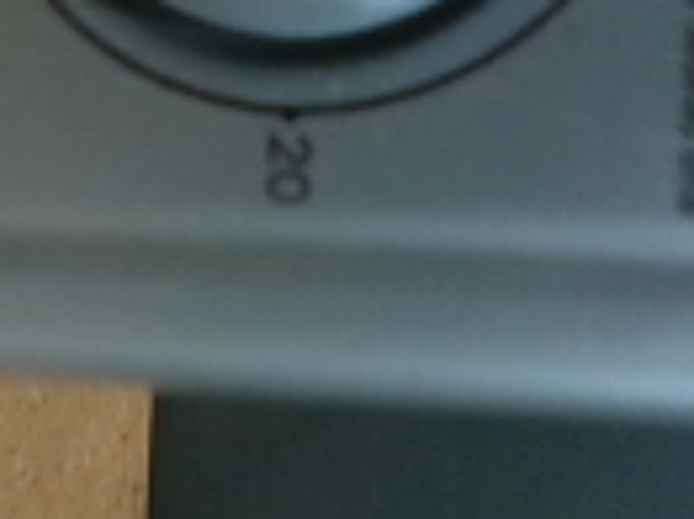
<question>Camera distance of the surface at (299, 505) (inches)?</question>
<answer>18.3 in</answer>
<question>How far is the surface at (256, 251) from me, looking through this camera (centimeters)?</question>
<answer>9.9 cm</answer>
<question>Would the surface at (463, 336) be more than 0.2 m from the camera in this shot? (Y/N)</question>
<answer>N</answer>
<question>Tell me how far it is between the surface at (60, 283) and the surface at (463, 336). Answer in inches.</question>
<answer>1.0 in</answer>
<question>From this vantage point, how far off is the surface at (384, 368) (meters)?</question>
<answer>0.098 m</answer>
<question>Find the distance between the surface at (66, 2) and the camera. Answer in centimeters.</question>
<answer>10.0 cm</answer>
